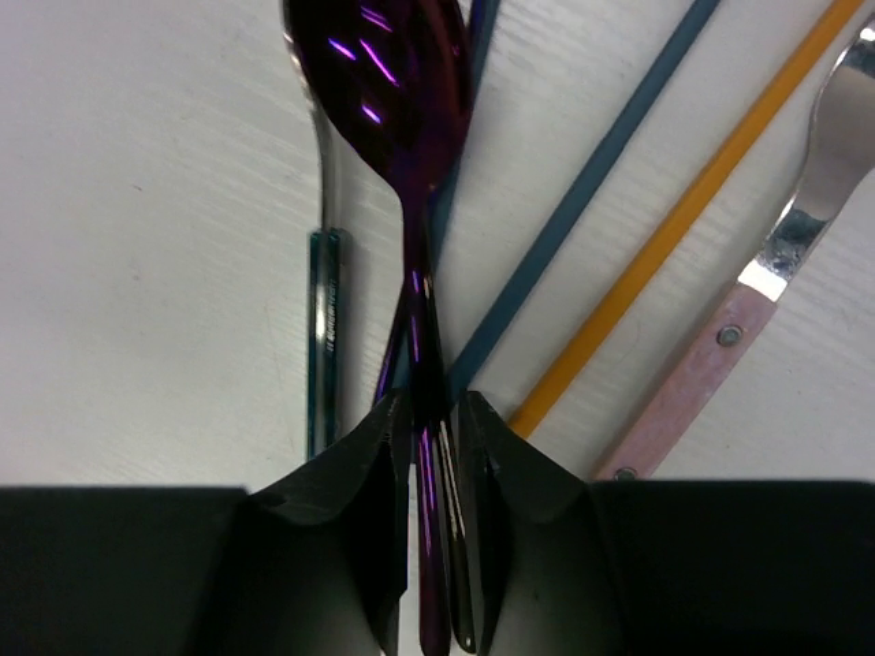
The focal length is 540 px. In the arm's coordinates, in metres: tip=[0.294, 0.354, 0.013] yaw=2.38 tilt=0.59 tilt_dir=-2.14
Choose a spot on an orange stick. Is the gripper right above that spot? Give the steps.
Orange stick: pixel (684, 219)
Where the gripper would land: (432, 401)
Error right in the image ≈ 0.061 m
Error up in the image ≈ 0.049 m
Image right, in the arm's axes = (cos(yaw), sin(yaw)) = (cos(2.38), sin(2.38)) = (-0.724, 0.690)
Image up, in the arm's axes = (-sin(yaw), cos(yaw)) = (-0.690, -0.724)
Move = error right × image right + error up × image up = 0.061 × (-0.724, 0.690) + 0.049 × (-0.690, -0.724) = (-0.078, 0.007) m
Goal = tip + move = (0.294, 0.354) + (-0.078, 0.007) = (0.216, 0.361) m
Length of the move = √((-0.078)² + 0.007²) = 0.078 m
Lined up (within 0.02 m)? 0.078 ≥ 0.02, so no
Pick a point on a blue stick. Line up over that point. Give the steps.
Blue stick: pixel (577, 197)
Where the gripper would land: (432, 401)
Error right in the image ≈ 0.035 m
Error up in the image ≈ 0.054 m
Image right, in the arm's axes = (cos(yaw), sin(yaw)) = (cos(2.38), sin(2.38)) = (-0.724, 0.690)
Image up, in the arm's axes = (-sin(yaw), cos(yaw)) = (-0.690, -0.724)
Move = error right × image right + error up × image up = 0.035 × (-0.724, 0.690) + 0.054 × (-0.690, -0.724) = (-0.063, -0.015) m
Goal = tip + move = (0.294, 0.354) + (-0.063, -0.015) = (0.231, 0.339) m
Length of the move = √((-0.063)² + (-0.015)²) = 0.065 m
Lined up before the move (within 0.02 m)? 0.065 ≥ 0.02, so no
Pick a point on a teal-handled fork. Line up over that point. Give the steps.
Teal-handled fork: pixel (323, 315)
Where the gripper would land: (432, 401)
Error right in the image ≈ -0.031 m
Error up in the image ≈ 0.023 m
Image right, in the arm's axes = (cos(yaw), sin(yaw)) = (cos(2.38), sin(2.38)) = (-0.724, 0.690)
Image up, in the arm's axes = (-sin(yaw), cos(yaw)) = (-0.690, -0.724)
Move = error right × image right + error up × image up = -0.031 × (-0.724, 0.690) + 0.023 × (-0.690, -0.724) = (0.007, -0.038) m
Goal = tip + move = (0.294, 0.354) + (0.007, -0.038) = (0.301, 0.316) m
Length of the move = √(0.007² + (-0.038)²) = 0.039 m
Lined up before the move (within 0.02 m)? 0.039 ≥ 0.02, so no
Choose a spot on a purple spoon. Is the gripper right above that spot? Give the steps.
Purple spoon: pixel (390, 69)
Where the gripper would land: (432, 401)
Error right in the image ≈ -0.009 m
Error up in the image ≈ 0.084 m
Image right, in the arm's axes = (cos(yaw), sin(yaw)) = (cos(2.38), sin(2.38)) = (-0.724, 0.690)
Image up, in the arm's axes = (-sin(yaw), cos(yaw)) = (-0.690, -0.724)
Move = error right × image right + error up × image up = -0.009 × (-0.724, 0.690) + 0.084 × (-0.690, -0.724) = (-0.051, -0.067) m
Goal = tip + move = (0.294, 0.354) + (-0.051, -0.067) = (0.243, 0.287) m
Length of the move = √((-0.051)² + (-0.067)²) = 0.084 m
Lined up (within 0.02 m)? 0.084 ≥ 0.02, so no
